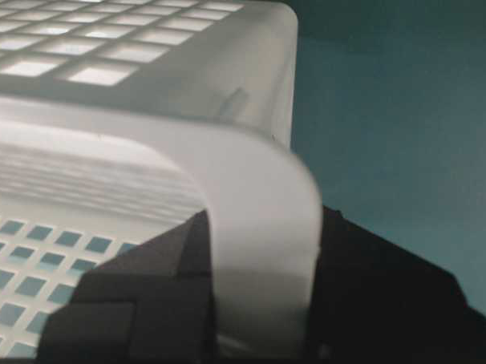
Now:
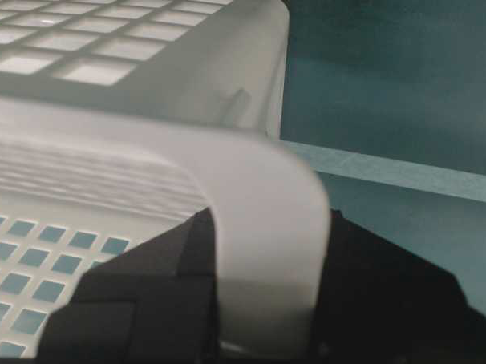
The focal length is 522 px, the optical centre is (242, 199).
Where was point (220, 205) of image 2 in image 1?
moved
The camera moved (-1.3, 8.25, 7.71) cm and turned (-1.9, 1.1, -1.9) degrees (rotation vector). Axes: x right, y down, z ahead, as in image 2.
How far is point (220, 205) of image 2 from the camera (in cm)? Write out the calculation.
Same point in image 1: it moved, so can't triangulate
Depth by eye ≈ 8.5 cm
